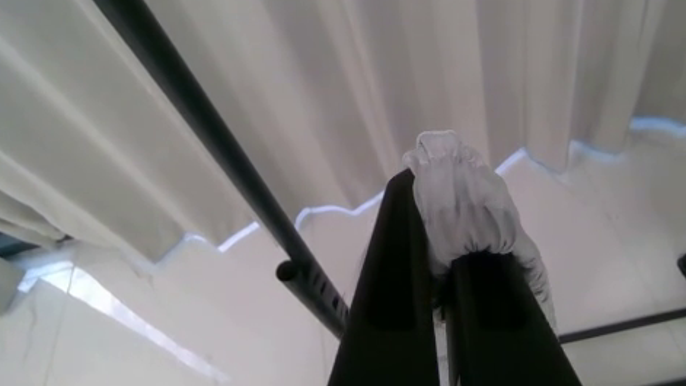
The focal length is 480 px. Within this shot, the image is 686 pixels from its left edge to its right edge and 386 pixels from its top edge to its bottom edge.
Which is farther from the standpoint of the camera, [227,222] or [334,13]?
[227,222]

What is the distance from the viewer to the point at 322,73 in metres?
1.037

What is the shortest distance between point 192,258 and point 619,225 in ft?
3.946

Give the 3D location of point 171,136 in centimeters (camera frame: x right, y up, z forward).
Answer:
(-39.8, 13.3, 114.6)

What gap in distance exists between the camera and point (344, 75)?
105.1 centimetres

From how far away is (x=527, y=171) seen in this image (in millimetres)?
1314

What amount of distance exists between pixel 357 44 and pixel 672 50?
772 mm

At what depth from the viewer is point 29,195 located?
1305 mm

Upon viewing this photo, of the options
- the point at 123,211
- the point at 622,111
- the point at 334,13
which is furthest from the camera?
the point at 123,211

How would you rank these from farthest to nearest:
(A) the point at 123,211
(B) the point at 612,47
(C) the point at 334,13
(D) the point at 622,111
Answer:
(A) the point at 123,211 → (D) the point at 622,111 → (B) the point at 612,47 → (C) the point at 334,13

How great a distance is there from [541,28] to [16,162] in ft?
3.898

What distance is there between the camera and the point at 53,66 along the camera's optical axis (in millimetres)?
944

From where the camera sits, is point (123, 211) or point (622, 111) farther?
point (123, 211)

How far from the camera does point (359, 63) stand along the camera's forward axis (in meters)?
0.997

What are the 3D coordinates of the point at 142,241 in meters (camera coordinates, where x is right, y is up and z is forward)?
(-0.574, -0.140, 1.415)

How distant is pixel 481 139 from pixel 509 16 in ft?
1.126

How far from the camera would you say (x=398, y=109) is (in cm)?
111.4

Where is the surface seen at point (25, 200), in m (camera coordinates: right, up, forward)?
(-0.838, -0.020, 1.325)

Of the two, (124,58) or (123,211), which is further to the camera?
(123,211)

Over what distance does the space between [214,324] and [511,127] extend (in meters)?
0.965

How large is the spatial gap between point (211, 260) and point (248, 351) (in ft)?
1.034

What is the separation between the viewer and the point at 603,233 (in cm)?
116.0

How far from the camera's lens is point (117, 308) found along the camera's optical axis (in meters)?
1.426
